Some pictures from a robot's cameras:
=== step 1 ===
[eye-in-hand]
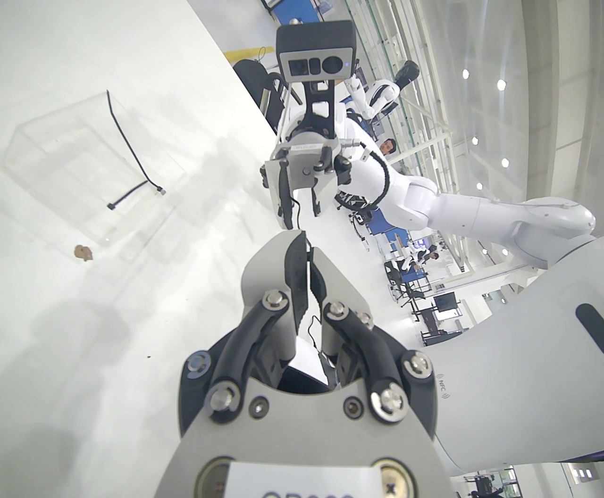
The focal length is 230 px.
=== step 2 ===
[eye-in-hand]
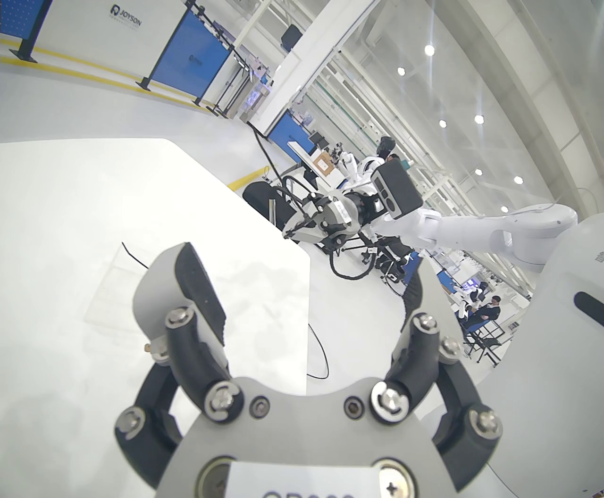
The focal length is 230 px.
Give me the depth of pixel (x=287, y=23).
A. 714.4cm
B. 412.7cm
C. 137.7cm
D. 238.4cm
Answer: B
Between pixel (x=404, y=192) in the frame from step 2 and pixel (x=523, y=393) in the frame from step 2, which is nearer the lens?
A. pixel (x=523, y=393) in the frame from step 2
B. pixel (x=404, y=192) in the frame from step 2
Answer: B
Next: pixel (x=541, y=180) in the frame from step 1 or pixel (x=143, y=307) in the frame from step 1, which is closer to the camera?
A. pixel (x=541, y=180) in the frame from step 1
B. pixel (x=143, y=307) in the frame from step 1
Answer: B
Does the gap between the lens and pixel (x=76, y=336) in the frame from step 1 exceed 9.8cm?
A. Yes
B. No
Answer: A
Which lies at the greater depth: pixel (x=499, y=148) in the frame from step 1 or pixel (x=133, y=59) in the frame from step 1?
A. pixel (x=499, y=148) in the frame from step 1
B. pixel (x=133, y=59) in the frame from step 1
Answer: A
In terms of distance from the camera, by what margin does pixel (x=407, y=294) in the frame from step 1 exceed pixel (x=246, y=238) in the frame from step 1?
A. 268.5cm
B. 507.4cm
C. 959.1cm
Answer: B
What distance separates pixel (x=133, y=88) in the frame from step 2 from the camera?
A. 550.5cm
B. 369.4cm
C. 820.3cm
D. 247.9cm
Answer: D
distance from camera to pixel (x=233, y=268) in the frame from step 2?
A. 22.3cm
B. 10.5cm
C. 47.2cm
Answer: C
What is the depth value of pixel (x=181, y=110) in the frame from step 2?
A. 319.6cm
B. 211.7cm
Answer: A
